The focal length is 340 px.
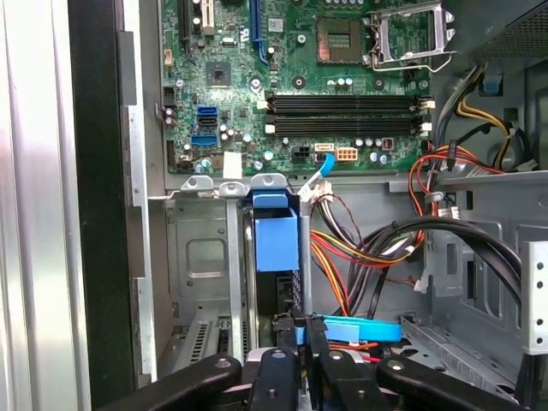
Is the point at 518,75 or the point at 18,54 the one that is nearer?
the point at 18,54

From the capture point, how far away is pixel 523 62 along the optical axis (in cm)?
30.8

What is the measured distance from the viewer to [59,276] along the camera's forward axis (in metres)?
0.31

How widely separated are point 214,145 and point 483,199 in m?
0.22

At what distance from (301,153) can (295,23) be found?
0.12 meters

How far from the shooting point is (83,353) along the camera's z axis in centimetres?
31.0

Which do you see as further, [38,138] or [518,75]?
[518,75]

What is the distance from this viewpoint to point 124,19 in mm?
145

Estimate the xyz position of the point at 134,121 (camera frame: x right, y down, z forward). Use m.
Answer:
(-0.061, -0.039, 0.148)

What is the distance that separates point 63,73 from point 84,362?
0.27 m

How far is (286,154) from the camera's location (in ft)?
0.99

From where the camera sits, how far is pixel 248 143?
0.30 meters

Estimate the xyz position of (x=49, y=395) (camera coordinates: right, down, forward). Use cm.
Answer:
(-20.7, 17.1, 30.9)

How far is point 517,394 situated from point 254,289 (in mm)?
173

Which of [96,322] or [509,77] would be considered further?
[509,77]

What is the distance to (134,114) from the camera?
0.15m

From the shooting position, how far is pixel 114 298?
0.14 m

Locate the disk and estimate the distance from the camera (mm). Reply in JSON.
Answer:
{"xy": [276, 241], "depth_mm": 166}
